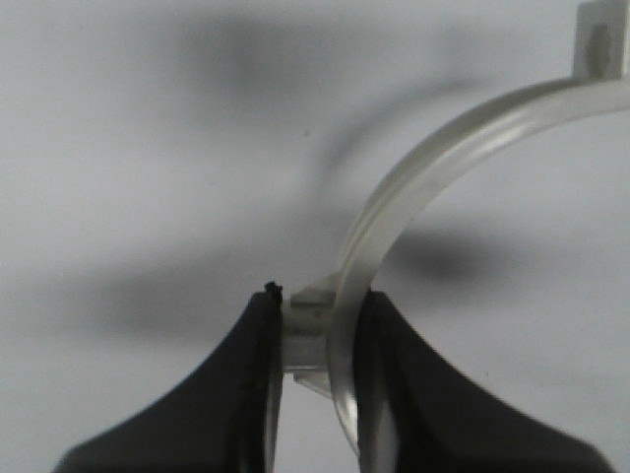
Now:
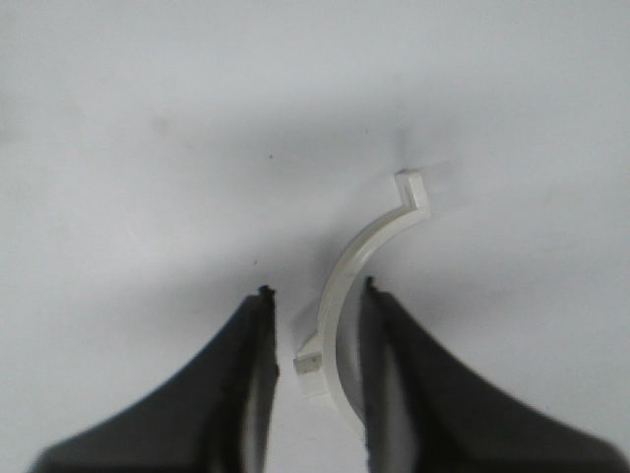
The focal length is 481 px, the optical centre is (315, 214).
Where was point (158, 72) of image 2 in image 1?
out of view
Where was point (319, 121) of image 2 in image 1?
out of view
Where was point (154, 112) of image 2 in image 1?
out of view
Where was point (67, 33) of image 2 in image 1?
out of view
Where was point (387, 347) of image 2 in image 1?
on the gripper
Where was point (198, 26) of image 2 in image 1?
out of view
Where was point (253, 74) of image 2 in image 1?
out of view
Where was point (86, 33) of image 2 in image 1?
out of view
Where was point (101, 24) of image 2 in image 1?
out of view
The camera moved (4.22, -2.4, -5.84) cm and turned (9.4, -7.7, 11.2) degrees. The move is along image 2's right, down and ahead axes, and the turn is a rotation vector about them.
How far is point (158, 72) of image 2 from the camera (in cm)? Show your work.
Match in image 1: out of view, so can't triangulate
Depth by eye ≈ 20.7 cm
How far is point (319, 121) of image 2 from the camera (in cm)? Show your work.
Match in image 1: out of view, so can't triangulate
Depth by eye ≈ 21.6 cm
